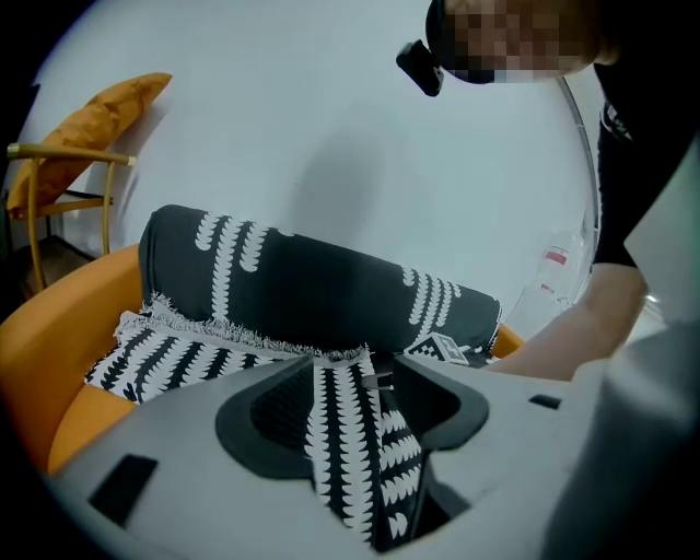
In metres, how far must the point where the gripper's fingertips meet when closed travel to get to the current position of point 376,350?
0.45

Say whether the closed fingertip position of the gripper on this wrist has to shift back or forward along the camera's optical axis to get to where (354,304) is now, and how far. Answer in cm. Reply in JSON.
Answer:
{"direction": "forward", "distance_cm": 34.1}

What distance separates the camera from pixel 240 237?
1.168 ft

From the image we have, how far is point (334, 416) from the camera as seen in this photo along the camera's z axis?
0.885ft

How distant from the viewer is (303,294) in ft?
1.38

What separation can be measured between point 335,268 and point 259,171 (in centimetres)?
32.0

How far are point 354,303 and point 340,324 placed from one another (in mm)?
73

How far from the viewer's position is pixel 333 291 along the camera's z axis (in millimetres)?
434

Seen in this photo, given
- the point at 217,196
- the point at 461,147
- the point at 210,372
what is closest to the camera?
the point at 210,372

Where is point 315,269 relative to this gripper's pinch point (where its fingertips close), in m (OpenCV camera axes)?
(-0.101, -0.074, 0.303)

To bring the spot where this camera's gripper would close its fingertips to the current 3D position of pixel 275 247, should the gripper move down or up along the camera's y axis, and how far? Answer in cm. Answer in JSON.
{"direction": "up", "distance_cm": 12.7}

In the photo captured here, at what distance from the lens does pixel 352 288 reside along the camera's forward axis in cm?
43.9

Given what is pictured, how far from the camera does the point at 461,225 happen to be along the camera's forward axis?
53.6 centimetres

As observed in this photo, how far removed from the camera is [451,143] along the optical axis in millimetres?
405

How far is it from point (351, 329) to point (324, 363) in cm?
12.2

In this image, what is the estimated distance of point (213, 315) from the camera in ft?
1.20

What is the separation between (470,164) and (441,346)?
622 mm

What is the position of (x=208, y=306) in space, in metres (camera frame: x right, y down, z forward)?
(-0.382, 0.077, 0.356)

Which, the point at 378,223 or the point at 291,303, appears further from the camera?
the point at 378,223

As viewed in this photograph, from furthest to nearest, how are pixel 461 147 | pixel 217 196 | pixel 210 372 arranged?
pixel 461 147 → pixel 217 196 → pixel 210 372

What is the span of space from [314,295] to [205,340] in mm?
314

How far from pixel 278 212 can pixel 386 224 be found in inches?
12.07

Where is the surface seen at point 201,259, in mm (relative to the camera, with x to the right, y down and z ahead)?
(-371, -45, 324)

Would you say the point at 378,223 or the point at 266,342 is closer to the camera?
the point at 266,342

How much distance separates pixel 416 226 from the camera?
49.8 centimetres

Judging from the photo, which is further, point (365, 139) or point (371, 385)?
point (365, 139)

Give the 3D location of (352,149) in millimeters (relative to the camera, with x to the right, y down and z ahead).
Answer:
(2, -338, 370)
